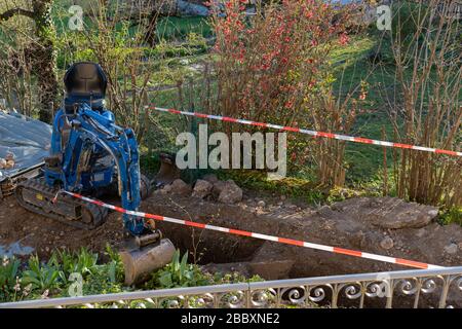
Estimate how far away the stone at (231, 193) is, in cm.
694.5
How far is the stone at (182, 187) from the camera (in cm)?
722.3
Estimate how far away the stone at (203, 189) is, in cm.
710.9
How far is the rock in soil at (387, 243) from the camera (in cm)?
612.1
